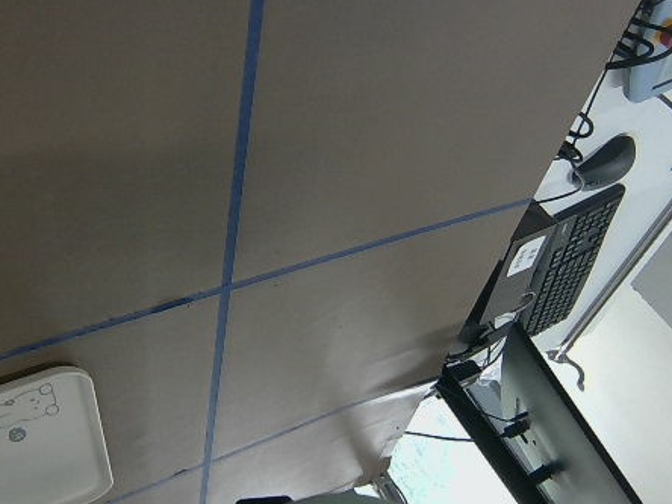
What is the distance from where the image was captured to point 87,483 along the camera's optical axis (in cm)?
84.3

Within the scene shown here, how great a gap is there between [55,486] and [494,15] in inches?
27.28

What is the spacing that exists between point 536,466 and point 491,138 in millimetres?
723

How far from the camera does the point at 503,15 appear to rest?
0.584 meters

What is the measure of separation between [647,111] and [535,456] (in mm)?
587

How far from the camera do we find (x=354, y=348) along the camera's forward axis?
93.4cm

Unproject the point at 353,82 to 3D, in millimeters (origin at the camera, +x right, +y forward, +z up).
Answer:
(14, 554, 134)

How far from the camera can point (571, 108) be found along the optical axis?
0.747 m

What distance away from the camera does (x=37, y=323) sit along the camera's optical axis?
58.3 cm

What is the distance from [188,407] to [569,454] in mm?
580

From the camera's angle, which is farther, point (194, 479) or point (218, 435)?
point (194, 479)

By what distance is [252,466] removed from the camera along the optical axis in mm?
1069

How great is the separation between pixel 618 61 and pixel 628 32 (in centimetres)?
4.2

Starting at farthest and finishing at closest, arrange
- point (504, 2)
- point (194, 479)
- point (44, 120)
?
point (194, 479) → point (504, 2) → point (44, 120)

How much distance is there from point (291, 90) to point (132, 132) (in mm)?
124

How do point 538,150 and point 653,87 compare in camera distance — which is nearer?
point 538,150

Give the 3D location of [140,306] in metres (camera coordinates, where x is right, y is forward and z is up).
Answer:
(-0.179, 0.634, -0.050)

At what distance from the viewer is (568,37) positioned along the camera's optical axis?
65.0 cm

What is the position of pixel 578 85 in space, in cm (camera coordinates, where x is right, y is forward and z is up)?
(24.5, 72.0, 16.9)

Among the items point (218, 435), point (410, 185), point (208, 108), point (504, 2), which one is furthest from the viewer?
point (218, 435)

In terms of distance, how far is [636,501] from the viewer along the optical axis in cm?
94.4

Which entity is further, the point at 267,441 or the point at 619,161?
the point at 619,161

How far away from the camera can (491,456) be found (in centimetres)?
121.7
